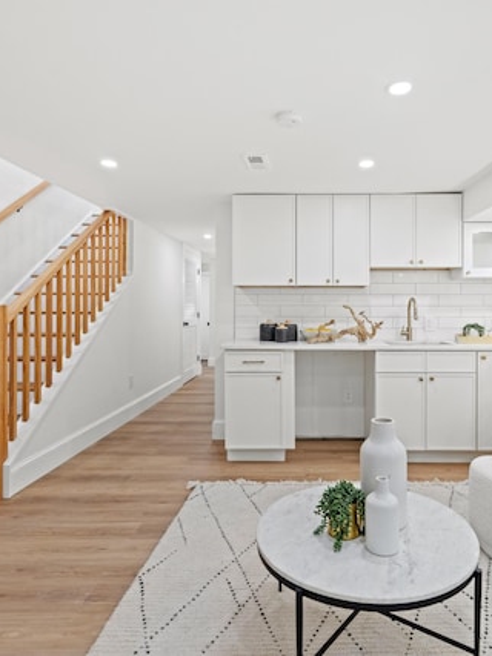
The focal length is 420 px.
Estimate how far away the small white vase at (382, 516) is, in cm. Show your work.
Opposite edges: (382, 476), (382, 557)
Actual size ~ 26.0 cm
Size in the image = 557 - 476 = 81 px
Distance = focal length * actual size / size in the image = 420 * 26.0 / 81 = 134.8 cm
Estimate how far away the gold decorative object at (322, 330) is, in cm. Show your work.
Opposite edges: (304, 340), (337, 329)
Actual size ~ 31.6 cm
Size in the image = sqrt((337 - 304)**2 + (340 - 329)**2) = 35 px
Distance = focal length * actual size / size in the image = 420 * 31.6 / 35 = 379.2 cm
